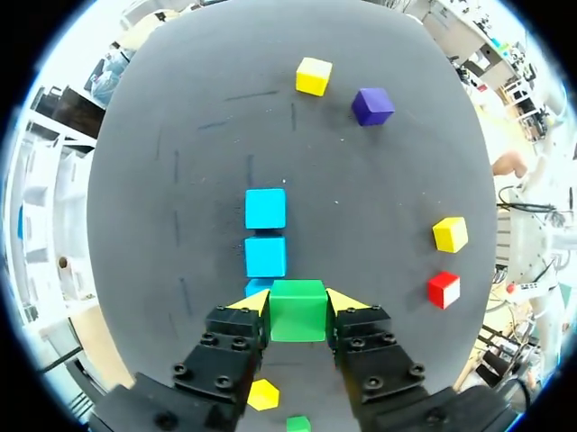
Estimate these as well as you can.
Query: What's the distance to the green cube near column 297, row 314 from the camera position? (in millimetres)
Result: Approximately 94 mm
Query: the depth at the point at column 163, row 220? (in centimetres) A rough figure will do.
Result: Approximately 17 cm
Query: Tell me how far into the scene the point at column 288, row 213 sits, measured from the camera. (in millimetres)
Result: Approximately 173 mm
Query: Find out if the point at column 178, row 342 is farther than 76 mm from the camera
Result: Yes
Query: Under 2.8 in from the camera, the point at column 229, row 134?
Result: No
